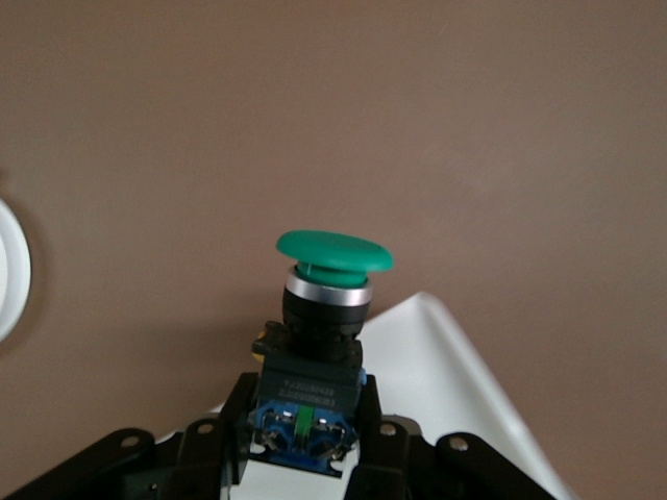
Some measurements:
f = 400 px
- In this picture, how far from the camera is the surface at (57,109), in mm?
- Its depth is about 344 mm.
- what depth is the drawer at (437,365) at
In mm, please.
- It's roughly 316 mm from the lens.
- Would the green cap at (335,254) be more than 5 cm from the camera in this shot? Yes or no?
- Yes.
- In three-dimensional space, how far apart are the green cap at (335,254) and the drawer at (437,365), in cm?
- It's about 22.2 cm.
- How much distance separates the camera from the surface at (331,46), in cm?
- Maybe 32.6 cm.
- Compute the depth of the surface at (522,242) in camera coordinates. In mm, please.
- It's about 314 mm away.
